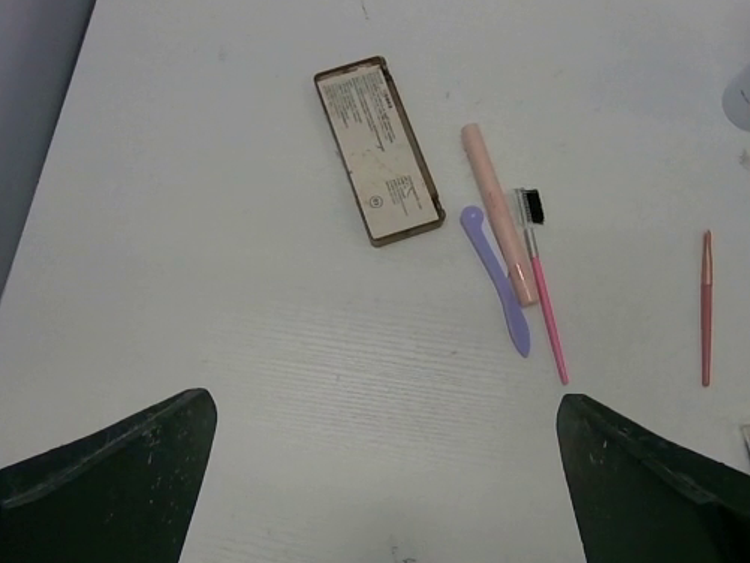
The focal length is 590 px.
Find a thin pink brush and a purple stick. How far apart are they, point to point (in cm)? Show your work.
Thin pink brush: pixel (542, 291), depth: about 38.1 cm
Purple stick: pixel (499, 276), depth: about 38.1 cm
Gap in the image plane: about 3.0 cm
Depth gap = 38.1 - 38.1 = 0.0 cm
Straight-line distance = sqrt(gap in the image plane^2 + depth gap^2) = sqrt(3.0^2 + 0.0^2) = 3.0 cm
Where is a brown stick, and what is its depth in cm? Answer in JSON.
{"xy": [707, 306], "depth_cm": 38.1}
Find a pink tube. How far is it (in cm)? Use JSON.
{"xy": [497, 208], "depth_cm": 38.5}
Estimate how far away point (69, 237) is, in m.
0.382
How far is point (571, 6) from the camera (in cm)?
42.7
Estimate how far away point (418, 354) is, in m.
0.372
